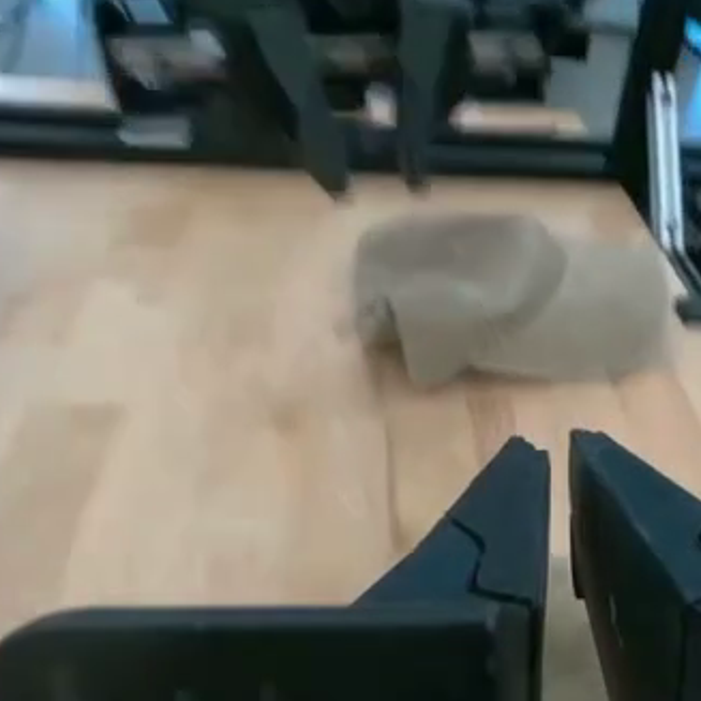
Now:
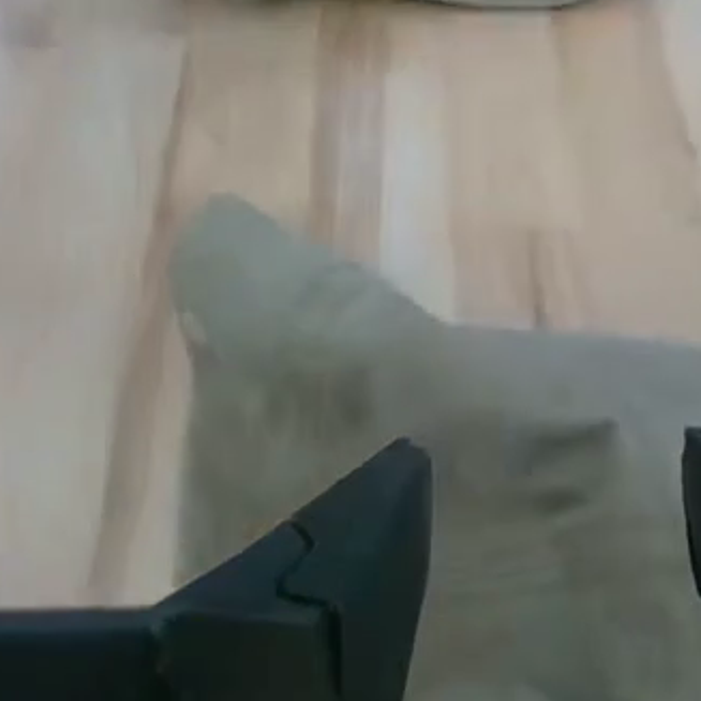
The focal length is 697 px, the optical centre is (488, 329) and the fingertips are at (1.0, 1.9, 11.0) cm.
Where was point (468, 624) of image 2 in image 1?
out of view
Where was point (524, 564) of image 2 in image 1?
out of view
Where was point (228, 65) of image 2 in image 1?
[415, 431]
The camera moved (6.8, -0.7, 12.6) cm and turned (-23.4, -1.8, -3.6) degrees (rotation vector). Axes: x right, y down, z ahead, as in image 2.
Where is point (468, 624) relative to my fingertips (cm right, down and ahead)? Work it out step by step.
Match in image 1: out of view, so can't triangulate
Depth ≈ 16.4 cm
Right of the camera = (x - centre x) · depth / focal length = (468 - 488) · 16.4 / 697 = -0.5 cm
Down from the camera = (y - centre y) · depth / focal length = (624 - 329) · 16.4 / 697 = 6.9 cm
Offset = (right, down, depth) - fingertips = (-0.5, 6.9, 16.4) - (1.0, 1.9, 11.0) = (-1.5, 5.0, 5.4) cm
Between the fingers? no
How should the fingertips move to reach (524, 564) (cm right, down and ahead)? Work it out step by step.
Match in image 1: out of view, so can't triangulate
Depth ≈ 16.9 cm
Right of the camera = (x - centre x) · depth / focal length = (524 - 488) · 16.9 / 697 = 0.9 cm
Down from the camera = (y - centre y) · depth / focal length = (564 - 329) · 16.9 / 697 = 5.7 cm
Offset = (right, down, depth) - fingertips = (0.9, 5.7, 16.9) - (1.0, 1.9, 11.0) = (-0.1, 3.8, 5.9) cm
Between the fingers? no
